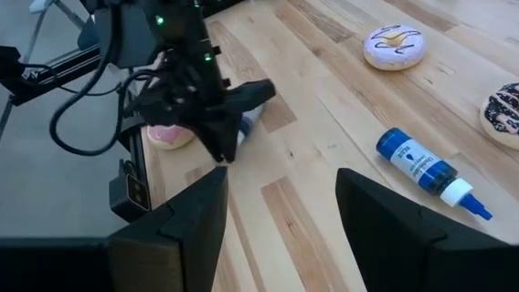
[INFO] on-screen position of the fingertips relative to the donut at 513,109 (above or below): Below
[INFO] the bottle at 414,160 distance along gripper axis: 17.7 cm
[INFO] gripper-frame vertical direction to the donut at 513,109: Down
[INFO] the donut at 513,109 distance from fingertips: 33.5 cm
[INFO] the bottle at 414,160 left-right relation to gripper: Right
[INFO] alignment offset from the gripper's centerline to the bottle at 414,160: 15.3 cm right, then 8.0 cm down
